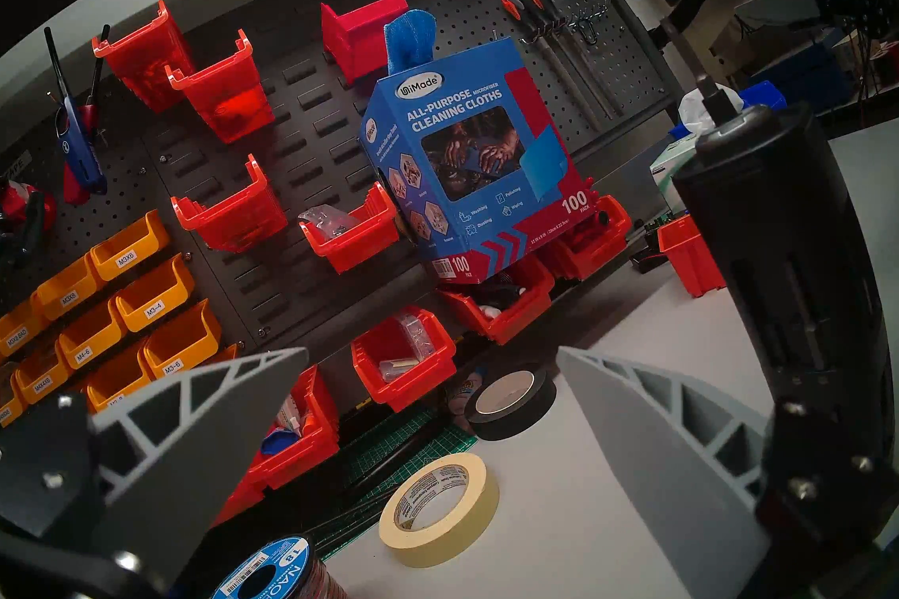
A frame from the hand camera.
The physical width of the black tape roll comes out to 10.5 cm.
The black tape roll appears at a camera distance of 41.3 cm.
